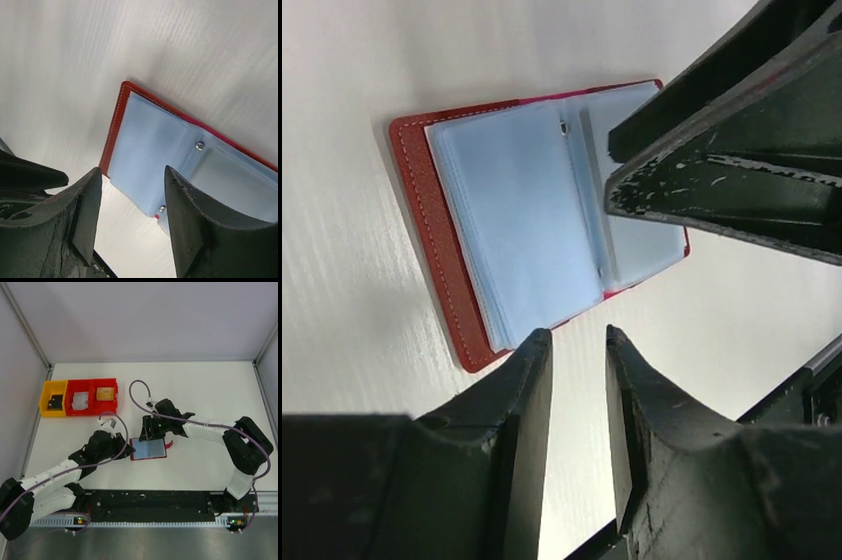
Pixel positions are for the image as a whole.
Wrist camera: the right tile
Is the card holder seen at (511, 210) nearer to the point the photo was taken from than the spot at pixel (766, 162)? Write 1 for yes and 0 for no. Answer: 0
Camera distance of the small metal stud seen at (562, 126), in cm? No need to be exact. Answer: I'd estimate 21 cm.
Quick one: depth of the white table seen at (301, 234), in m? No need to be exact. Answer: 0.15 m from the camera.
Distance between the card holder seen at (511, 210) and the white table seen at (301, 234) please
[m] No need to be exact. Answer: Close to 0.08 m.
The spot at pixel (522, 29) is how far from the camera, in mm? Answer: It's 197 mm away.
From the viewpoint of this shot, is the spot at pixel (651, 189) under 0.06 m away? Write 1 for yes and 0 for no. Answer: 0
